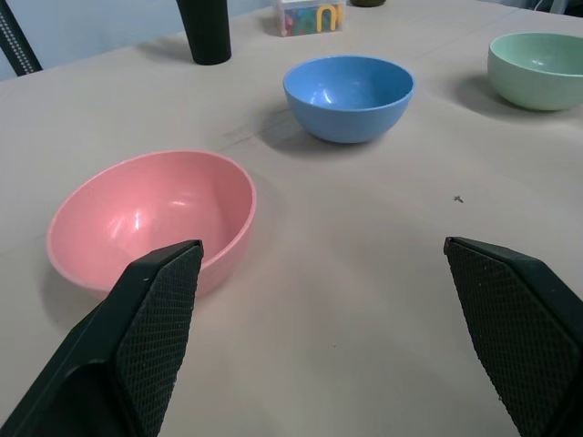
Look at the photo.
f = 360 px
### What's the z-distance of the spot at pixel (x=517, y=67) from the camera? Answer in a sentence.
The camera's distance to the spot at pixel (x=517, y=67) comes out to 36.5cm.

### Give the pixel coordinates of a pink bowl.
(x=155, y=218)

